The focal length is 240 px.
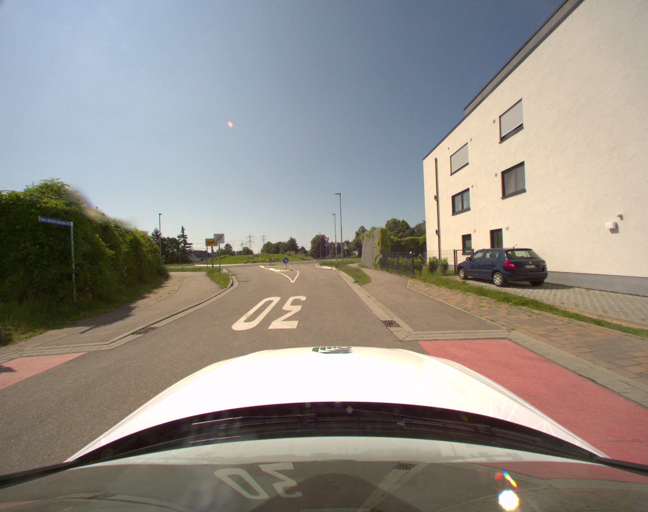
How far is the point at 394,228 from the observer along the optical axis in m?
72.8

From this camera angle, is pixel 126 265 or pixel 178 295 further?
pixel 126 265

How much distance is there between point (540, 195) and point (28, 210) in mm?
18368

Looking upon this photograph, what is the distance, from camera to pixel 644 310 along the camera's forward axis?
540 centimetres

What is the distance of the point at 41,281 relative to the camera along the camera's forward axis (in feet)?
24.1

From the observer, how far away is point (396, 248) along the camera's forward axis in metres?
41.2

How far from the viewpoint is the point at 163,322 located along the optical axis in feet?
20.7

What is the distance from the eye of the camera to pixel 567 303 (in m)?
6.33

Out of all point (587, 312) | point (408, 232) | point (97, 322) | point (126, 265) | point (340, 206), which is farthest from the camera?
point (408, 232)

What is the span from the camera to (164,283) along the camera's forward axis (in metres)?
17.3

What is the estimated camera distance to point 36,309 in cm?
685

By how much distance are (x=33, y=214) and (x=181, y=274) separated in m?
21.8

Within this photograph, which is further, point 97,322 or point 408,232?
point 408,232

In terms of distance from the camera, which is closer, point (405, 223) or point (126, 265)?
point (126, 265)

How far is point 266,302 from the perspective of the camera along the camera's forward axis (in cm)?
811

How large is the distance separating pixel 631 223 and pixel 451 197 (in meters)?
10.6

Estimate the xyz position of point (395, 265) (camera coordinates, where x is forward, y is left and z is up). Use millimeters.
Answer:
(17905, -4965, -831)

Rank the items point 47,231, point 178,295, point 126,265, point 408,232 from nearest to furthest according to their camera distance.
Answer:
point 47,231, point 178,295, point 126,265, point 408,232

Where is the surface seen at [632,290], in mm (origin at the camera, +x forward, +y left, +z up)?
(7261, -9097, -1052)

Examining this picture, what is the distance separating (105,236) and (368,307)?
1255 centimetres

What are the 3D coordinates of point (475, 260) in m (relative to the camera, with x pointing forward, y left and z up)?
(10.91, -6.61, -0.27)

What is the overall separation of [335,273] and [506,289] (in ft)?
41.8

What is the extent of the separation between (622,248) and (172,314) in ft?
45.2
